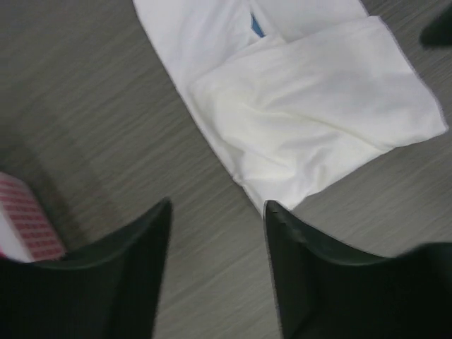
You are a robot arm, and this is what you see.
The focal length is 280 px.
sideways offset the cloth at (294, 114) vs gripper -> From here, 74 mm right.
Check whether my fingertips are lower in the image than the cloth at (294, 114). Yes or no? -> Yes.
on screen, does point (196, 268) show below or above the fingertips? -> In the image, point (196, 268) is below the fingertips.
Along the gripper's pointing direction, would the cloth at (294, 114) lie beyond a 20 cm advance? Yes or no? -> no
